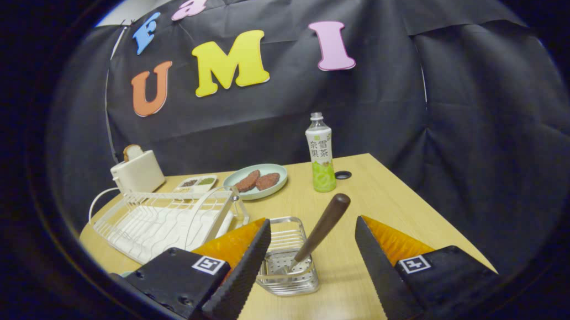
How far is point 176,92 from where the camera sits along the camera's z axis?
682mm

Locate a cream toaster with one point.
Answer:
(137, 171)

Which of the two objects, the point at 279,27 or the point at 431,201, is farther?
the point at 431,201

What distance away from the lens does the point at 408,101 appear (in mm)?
630

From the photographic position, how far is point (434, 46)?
1.275 feet

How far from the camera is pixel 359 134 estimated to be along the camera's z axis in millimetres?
713

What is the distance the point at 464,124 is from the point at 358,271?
0.73m

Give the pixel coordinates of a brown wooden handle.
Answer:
(325, 225)

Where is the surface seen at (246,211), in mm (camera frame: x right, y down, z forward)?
(-86, 127, 364)

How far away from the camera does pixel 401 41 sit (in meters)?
0.52

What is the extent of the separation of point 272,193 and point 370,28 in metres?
0.89

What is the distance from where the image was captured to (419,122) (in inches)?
25.93

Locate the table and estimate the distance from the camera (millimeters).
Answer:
(390, 212), 276 millimeters

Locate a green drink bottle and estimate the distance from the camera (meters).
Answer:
(320, 154), 0.383 meters

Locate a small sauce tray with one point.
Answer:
[196, 183]

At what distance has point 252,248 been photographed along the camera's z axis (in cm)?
10.1

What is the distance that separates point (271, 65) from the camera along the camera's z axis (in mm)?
641

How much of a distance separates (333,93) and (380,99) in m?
0.21

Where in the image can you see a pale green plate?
[283, 173]

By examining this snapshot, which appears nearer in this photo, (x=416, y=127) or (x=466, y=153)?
(x=466, y=153)

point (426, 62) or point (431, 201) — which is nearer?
point (426, 62)

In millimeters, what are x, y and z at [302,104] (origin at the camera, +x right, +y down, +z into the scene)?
(68, -260, 689)

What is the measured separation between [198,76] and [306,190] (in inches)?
28.66
